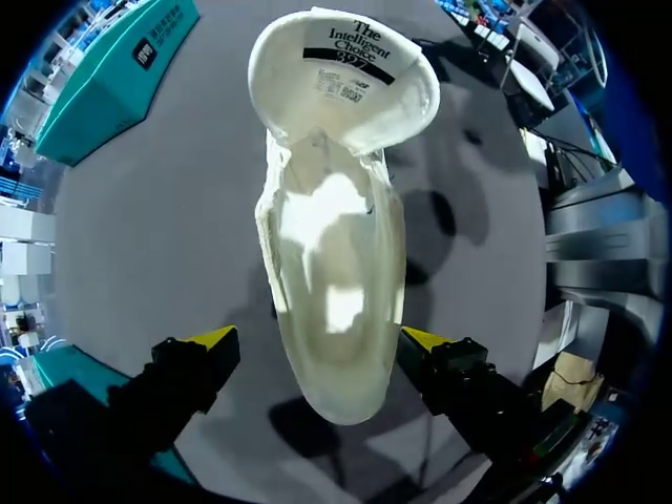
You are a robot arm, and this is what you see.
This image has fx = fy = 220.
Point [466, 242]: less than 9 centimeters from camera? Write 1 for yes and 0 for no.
0
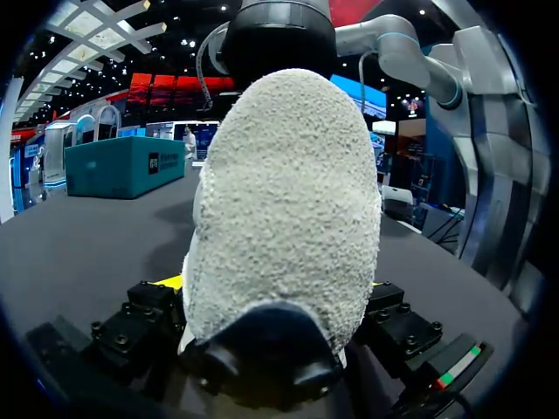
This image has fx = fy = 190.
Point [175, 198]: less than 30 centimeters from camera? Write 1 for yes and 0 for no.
0
